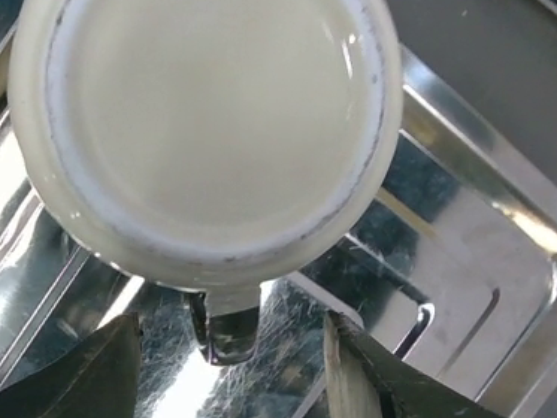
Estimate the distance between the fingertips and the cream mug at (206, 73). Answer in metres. 0.065 metres
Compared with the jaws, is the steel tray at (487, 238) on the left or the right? right
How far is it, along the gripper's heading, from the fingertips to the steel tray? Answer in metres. 0.074 metres
